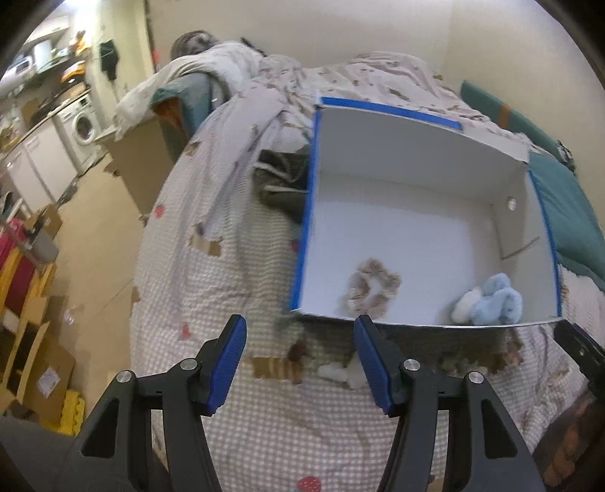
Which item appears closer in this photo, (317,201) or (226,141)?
(317,201)

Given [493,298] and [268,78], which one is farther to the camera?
[268,78]

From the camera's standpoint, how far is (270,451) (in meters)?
0.161

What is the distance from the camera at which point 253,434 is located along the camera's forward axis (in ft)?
0.579

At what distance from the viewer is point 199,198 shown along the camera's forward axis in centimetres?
34.5

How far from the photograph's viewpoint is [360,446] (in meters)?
0.166

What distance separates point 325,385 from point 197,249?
247mm

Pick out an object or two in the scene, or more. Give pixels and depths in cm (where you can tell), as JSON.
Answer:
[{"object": "checked bedspread", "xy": [234, 265], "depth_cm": 31.1}, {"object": "beige scrunchie", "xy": [372, 285], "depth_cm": 27.7}, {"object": "washing machine", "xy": [85, 126]}, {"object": "dark garment", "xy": [281, 181], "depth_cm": 37.7}]

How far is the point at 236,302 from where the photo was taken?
0.275 meters

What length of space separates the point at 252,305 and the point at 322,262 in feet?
0.337

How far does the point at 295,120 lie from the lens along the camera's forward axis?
1.940 ft

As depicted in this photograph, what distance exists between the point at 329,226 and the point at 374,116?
157mm

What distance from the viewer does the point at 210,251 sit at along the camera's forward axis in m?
0.319

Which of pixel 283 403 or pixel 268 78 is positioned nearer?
pixel 283 403

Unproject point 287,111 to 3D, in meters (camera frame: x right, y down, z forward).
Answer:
(-0.039, -0.456, 0.628)

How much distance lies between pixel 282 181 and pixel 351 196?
0.123m

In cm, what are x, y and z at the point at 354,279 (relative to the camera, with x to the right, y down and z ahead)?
(6.9, 2.7, 28.6)

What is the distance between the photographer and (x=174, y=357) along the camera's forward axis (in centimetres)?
22.6
